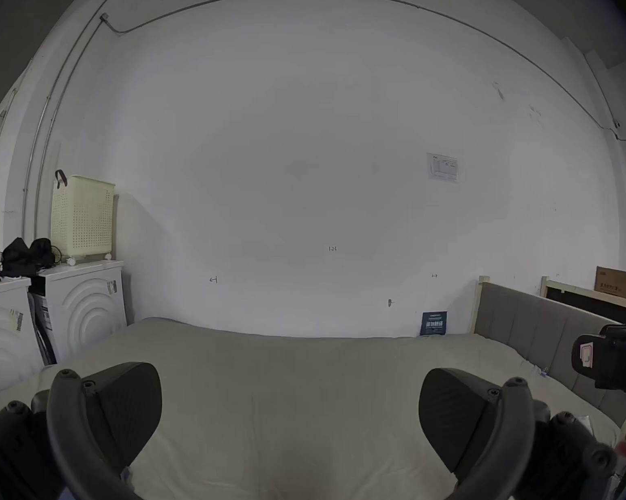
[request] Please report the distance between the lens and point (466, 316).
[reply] Its depth is about 47.6 inches.
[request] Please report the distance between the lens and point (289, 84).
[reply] Its depth is about 45.2 inches.
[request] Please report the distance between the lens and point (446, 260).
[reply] Its depth is about 47.2 inches.
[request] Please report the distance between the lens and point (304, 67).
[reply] Its depth is about 45.0 inches.
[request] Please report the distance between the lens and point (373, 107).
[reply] Its depth is about 45.5 inches.
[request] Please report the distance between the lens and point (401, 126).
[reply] Its depth is about 45.8 inches.
